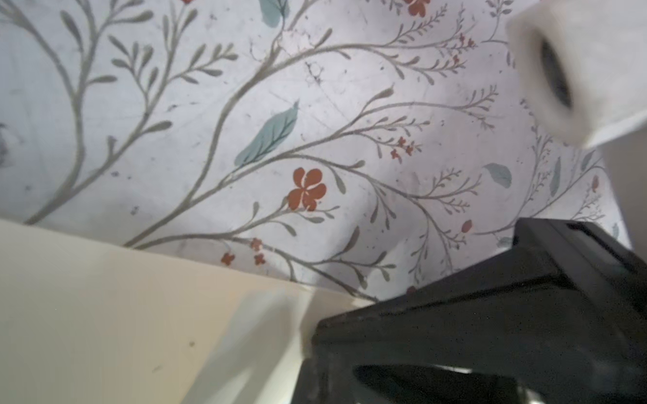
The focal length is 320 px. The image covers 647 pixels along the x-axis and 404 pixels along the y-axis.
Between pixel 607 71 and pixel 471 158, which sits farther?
pixel 471 158

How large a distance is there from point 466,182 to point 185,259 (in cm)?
13.1

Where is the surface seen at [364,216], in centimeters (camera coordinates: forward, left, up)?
(13.0, -1.6, -0.5)

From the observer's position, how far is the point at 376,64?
126 mm

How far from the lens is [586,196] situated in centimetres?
23.2

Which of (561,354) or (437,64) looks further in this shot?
(437,64)

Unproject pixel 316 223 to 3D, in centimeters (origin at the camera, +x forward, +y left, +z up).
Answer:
(11.9, 0.3, -0.7)

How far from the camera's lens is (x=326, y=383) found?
8.3 centimetres

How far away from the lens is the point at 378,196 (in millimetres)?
133

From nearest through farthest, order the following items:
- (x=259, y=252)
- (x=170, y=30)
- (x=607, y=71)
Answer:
(x=607, y=71)
(x=170, y=30)
(x=259, y=252)

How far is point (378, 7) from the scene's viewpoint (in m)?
0.124

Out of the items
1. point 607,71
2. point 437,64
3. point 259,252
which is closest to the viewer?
point 607,71

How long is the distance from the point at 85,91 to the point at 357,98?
0.085 m

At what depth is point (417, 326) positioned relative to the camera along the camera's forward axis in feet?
0.321

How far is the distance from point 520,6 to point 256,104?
16.0 cm

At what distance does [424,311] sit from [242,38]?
0.097 metres

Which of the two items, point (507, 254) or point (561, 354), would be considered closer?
point (561, 354)

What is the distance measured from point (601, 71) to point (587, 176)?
21.2 centimetres

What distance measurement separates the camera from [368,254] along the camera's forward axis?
133mm

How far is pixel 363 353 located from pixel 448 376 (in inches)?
1.43

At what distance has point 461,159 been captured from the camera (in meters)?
0.157

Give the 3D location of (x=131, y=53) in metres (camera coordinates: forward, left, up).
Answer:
(0.085, 0.051, 0.037)

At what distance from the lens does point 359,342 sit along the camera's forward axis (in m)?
0.105
